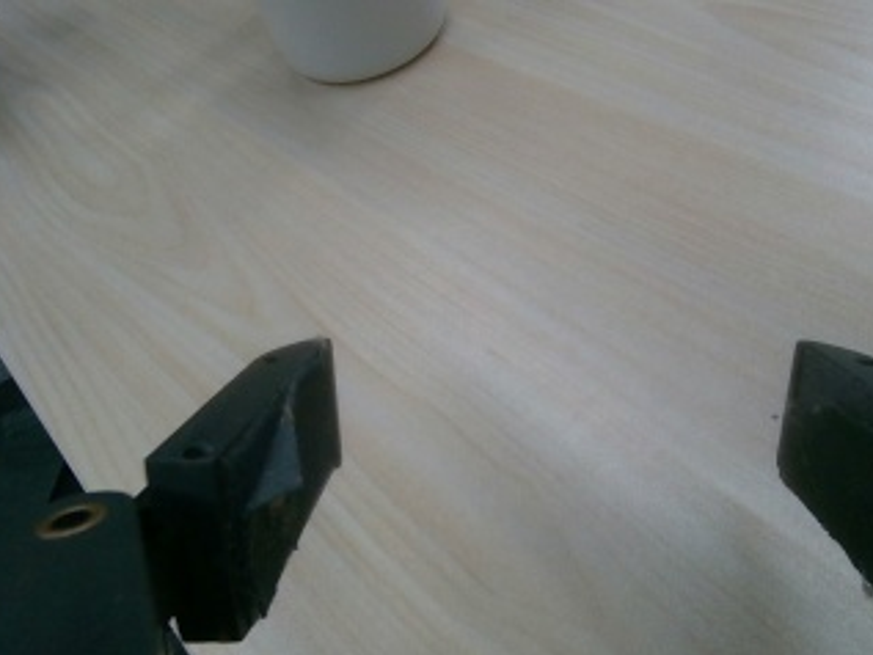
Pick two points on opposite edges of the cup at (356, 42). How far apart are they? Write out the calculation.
Real size ≈ 6.5 cm
Edges: (274, 42), (433, 42)
Size in pixels = 433 - 274 = 159 px
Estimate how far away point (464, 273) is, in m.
0.17
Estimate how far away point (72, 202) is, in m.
0.23
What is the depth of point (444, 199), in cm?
19.2
